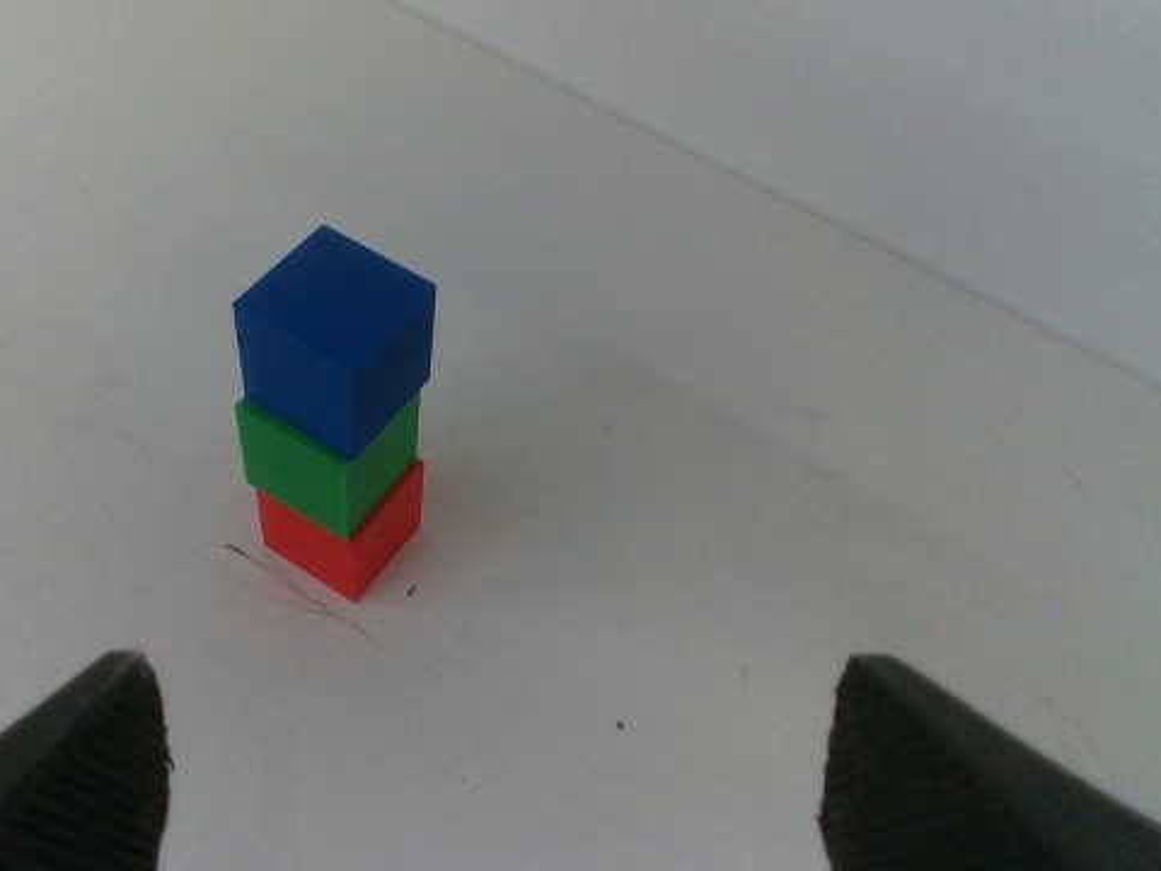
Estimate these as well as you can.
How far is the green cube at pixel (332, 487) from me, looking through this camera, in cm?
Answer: 41 centimeters
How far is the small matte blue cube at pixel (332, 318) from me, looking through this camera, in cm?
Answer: 36 centimeters
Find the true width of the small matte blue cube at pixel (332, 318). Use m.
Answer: 0.07 meters
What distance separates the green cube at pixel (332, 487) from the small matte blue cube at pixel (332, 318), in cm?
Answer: 7 centimeters
